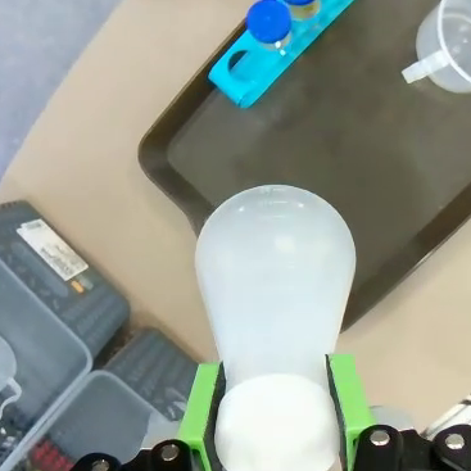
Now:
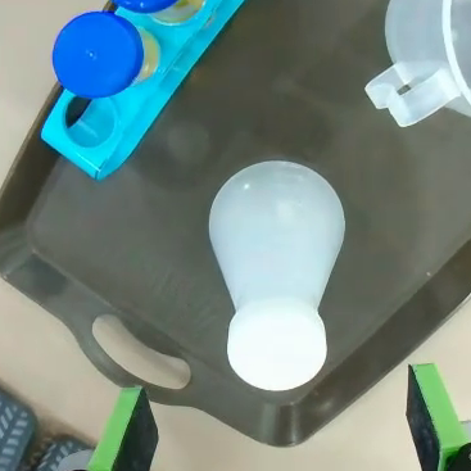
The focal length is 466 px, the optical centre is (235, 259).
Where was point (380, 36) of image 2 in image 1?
[413, 46]
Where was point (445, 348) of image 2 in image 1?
[453, 272]
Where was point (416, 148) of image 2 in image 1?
[431, 120]
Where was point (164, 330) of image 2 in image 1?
hidden
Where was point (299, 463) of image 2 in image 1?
hidden
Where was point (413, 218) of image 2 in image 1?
[430, 165]
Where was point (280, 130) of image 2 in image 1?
[349, 98]
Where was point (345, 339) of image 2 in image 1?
[381, 252]
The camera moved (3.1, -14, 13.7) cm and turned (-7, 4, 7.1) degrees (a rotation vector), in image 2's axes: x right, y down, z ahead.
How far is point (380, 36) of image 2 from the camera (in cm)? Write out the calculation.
Match in image 1: (413, 46)
Lens distortion: too large to triangulate
Depth by eye ≈ 24.2 cm
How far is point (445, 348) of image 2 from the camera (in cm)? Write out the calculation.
Match in image 1: (453, 272)
Lens distortion: too large to triangulate
Depth by eye ≈ 33.7 cm
